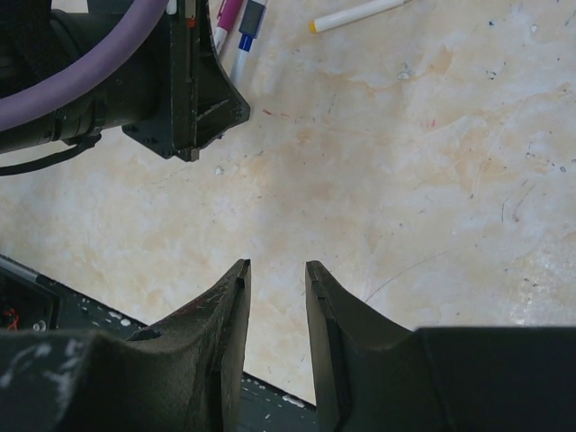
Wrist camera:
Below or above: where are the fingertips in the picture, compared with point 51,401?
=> above
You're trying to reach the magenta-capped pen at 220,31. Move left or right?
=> left
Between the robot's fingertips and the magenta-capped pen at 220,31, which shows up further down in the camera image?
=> the robot's fingertips
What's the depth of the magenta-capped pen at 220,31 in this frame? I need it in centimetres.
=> 31
